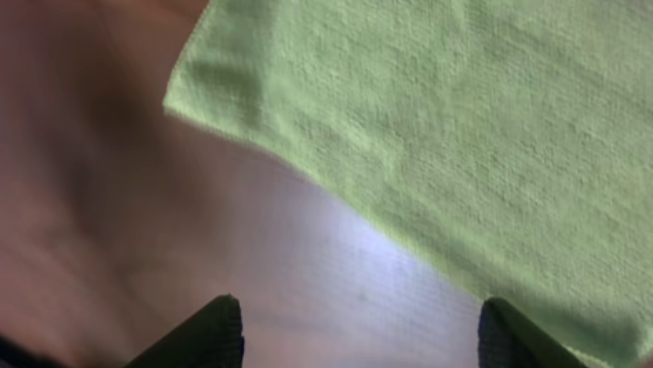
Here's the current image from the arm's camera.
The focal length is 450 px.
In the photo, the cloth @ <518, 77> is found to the right of the gripper.
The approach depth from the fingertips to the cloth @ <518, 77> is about 140 mm.
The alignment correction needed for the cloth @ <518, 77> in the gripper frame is 77 mm to the right and 21 mm up.
